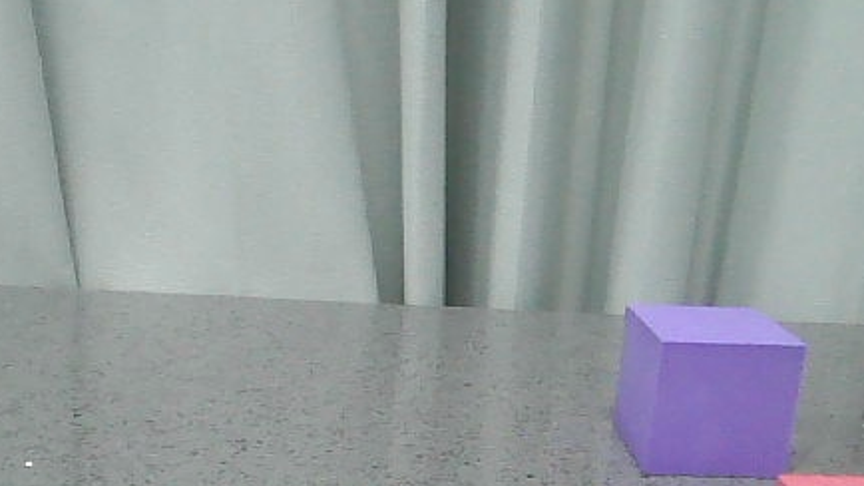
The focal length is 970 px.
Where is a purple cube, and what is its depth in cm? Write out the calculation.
Position in the image: (709, 373)
Edges: (619, 387), (798, 395)
Size in the image = √((798 − 619)² + (395 − 387)²) = 179 px
True size ≈ 8.0 cm
Depth = focal length × true size / size in the image = 970 × 8.0 / 179 = 43.4 cm
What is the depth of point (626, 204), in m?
0.670
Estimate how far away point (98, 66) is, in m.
0.608
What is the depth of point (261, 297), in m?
0.657
